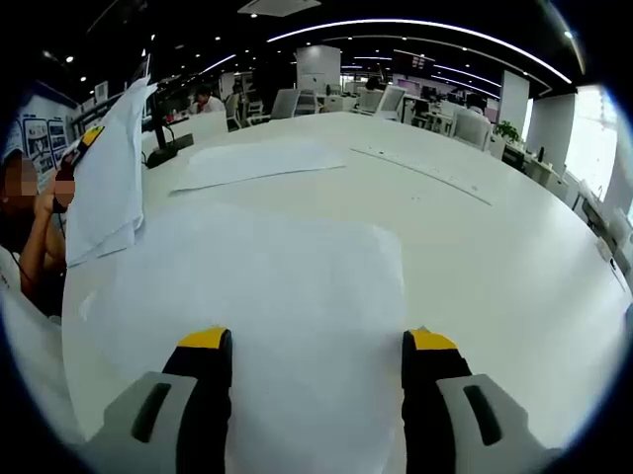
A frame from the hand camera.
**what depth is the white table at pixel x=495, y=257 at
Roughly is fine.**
165 mm

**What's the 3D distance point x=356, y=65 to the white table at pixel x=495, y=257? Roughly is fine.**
5949 mm

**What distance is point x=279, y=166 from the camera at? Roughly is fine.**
318 mm

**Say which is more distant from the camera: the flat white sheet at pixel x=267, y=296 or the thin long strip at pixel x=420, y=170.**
the thin long strip

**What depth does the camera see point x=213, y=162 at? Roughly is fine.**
352 mm

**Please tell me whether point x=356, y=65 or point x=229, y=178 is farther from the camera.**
point x=356, y=65

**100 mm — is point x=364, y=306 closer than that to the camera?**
no

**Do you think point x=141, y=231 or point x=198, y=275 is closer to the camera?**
point x=198, y=275

